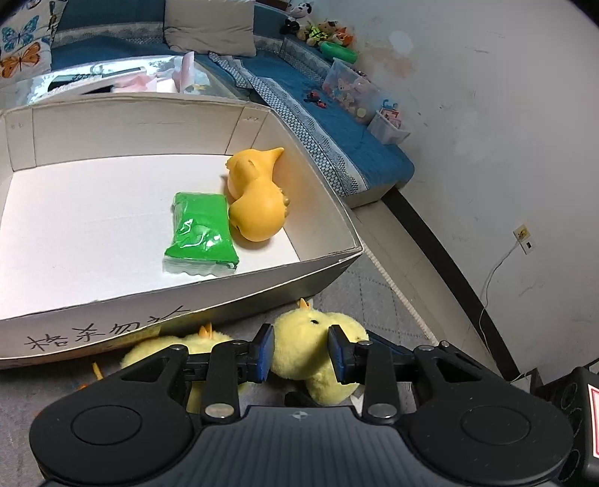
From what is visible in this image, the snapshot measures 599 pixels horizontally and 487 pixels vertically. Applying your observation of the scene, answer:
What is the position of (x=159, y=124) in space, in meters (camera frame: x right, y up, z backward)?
(-0.134, 0.134, -0.215)

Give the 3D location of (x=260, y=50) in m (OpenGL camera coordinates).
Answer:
(-0.294, 1.560, -1.565)

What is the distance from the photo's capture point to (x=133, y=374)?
74mm

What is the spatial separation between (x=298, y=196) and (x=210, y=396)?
0.682 feet

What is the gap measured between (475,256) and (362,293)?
5.405 feet

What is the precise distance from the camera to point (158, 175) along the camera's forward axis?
23.2 cm

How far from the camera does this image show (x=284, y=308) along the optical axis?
0.758 feet

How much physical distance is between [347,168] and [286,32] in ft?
4.769

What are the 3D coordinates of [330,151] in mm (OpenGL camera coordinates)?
(127, 496, -1141)

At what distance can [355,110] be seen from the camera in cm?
144.7

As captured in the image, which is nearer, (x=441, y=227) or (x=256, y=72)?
(x=256, y=72)

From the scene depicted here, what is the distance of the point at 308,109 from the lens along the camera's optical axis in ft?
4.120

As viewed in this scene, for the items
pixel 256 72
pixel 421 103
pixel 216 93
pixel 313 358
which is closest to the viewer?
pixel 313 358

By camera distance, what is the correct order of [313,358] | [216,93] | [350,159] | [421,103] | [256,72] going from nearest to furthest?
[313,358] < [216,93] < [350,159] < [256,72] < [421,103]

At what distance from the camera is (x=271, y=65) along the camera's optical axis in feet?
4.762

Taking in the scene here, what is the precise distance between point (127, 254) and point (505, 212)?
5.926ft

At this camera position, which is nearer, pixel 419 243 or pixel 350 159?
pixel 350 159

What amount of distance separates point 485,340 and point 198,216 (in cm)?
207.9

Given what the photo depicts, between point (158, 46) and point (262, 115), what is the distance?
5.059 ft

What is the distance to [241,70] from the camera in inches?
48.56

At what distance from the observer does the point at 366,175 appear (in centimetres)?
118.7

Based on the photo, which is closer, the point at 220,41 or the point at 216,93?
the point at 216,93

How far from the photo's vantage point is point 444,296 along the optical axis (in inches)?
65.02
